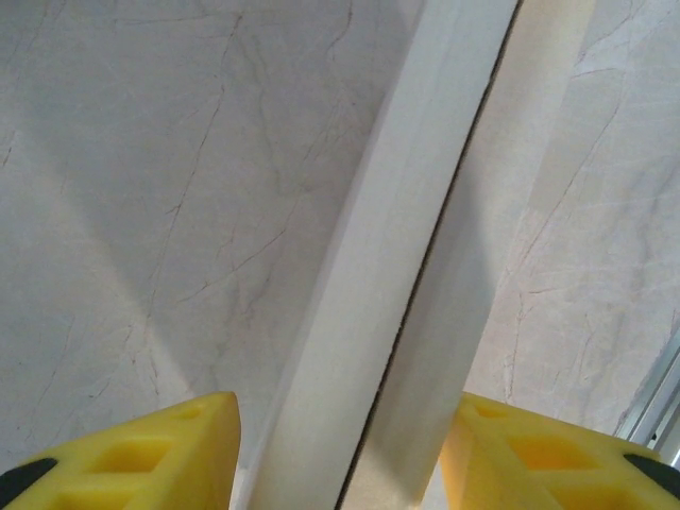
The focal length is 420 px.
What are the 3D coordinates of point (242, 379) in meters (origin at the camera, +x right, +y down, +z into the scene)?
(-0.044, 0.060, 0.201)

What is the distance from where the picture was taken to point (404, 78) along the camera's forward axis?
7.9 cm

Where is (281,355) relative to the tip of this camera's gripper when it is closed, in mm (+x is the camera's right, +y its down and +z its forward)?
(-26, 13, 110)

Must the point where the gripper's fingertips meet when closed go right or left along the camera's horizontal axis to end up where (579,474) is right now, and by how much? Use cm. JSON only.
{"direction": "right", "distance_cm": 3.4}

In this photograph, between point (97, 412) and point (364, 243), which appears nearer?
point (364, 243)

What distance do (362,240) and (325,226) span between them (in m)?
0.13

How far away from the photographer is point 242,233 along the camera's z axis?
0.659 feet

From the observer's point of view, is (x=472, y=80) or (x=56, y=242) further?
(x=56, y=242)

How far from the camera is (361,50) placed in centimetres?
20.7

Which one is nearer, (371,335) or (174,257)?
(371,335)

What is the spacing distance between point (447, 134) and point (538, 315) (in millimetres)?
172

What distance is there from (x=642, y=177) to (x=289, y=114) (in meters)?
0.19

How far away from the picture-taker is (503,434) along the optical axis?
7.0 centimetres

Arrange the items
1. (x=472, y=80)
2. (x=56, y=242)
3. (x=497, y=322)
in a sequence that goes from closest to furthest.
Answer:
(x=472, y=80)
(x=56, y=242)
(x=497, y=322)

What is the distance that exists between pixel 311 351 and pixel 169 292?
0.465ft

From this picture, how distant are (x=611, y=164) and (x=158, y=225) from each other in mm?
235

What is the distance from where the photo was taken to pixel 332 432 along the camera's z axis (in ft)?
0.25

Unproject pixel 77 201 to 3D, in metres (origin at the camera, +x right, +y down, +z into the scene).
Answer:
(-0.120, -0.026, 0.193)

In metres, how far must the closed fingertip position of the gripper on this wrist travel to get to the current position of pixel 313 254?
0.12

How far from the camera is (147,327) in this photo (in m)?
0.20

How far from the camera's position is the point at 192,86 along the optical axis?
199mm

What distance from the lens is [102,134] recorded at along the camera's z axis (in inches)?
7.66

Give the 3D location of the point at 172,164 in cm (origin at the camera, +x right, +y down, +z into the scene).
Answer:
(-7.7, -4.4, 19.8)

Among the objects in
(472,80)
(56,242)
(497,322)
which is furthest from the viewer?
(497,322)

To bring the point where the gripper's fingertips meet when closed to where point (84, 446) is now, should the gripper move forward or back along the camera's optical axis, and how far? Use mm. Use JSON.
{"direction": "back", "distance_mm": 26}

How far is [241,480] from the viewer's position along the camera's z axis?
0.20 m

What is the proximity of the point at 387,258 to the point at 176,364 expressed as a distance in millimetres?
156
